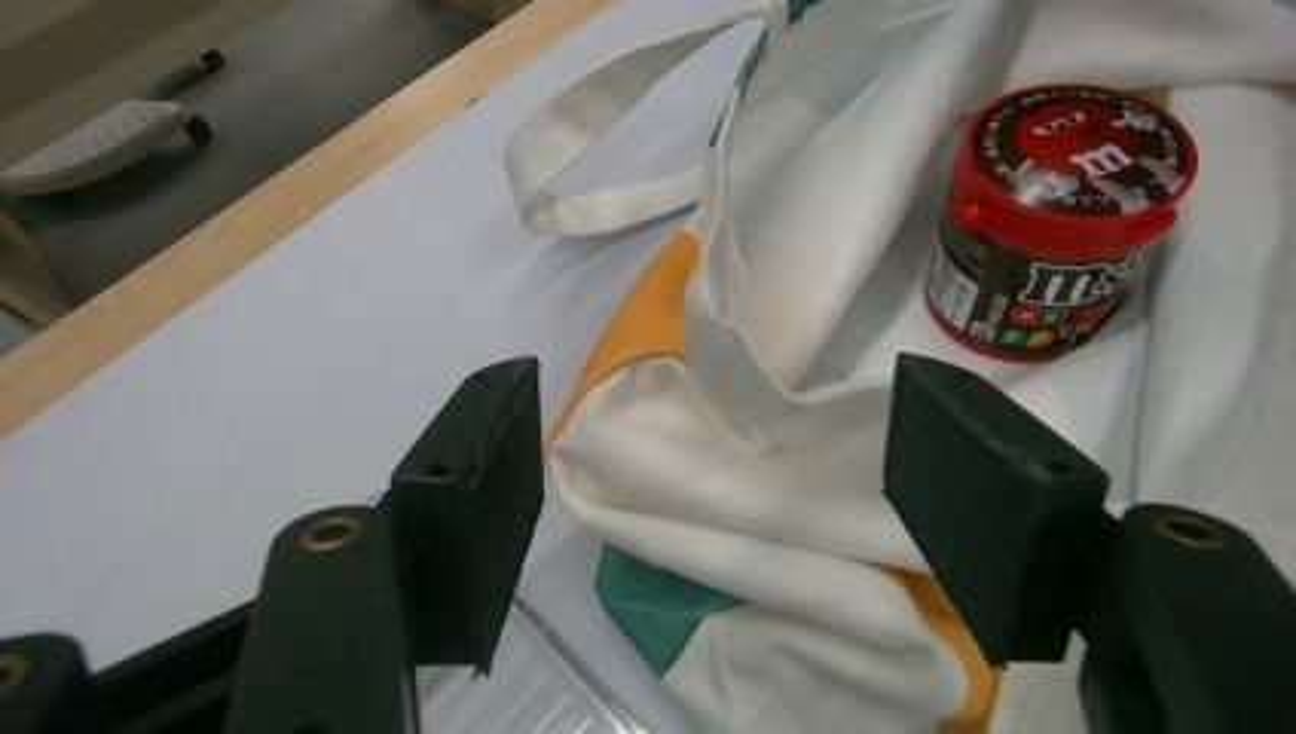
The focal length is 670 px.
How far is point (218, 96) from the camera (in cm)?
169.1
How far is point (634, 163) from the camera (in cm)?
34.3
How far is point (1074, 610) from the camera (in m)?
0.073
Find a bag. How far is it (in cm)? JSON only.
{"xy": [765, 399], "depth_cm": 16.9}
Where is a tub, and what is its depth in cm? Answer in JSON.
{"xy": [1056, 215], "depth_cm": 18.8}
